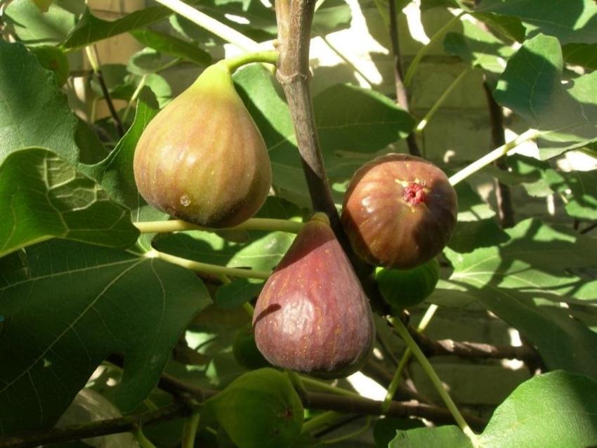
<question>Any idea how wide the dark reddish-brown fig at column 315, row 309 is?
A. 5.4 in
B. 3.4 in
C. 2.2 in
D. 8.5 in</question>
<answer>C</answer>
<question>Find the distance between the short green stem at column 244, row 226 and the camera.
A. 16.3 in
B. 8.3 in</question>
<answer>A</answer>
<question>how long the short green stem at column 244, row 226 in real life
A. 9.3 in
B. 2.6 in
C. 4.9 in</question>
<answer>B</answer>
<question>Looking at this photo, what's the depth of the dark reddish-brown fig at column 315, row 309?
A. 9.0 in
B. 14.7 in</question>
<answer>B</answer>
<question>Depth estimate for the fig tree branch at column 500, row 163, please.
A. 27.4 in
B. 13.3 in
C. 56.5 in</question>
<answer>A</answer>
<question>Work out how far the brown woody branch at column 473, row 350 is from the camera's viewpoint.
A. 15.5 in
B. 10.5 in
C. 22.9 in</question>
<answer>C</answer>
